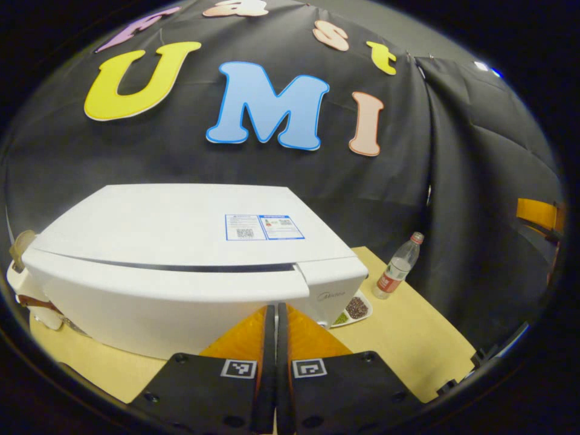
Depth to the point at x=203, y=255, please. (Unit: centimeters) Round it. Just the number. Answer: 16
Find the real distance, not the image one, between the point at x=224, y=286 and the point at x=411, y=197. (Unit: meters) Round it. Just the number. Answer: 0.93
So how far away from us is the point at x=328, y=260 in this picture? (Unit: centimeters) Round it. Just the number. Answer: 18
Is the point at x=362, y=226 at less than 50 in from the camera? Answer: Yes.
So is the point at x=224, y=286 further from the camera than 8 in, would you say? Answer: No.
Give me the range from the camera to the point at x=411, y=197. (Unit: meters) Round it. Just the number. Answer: 0.80
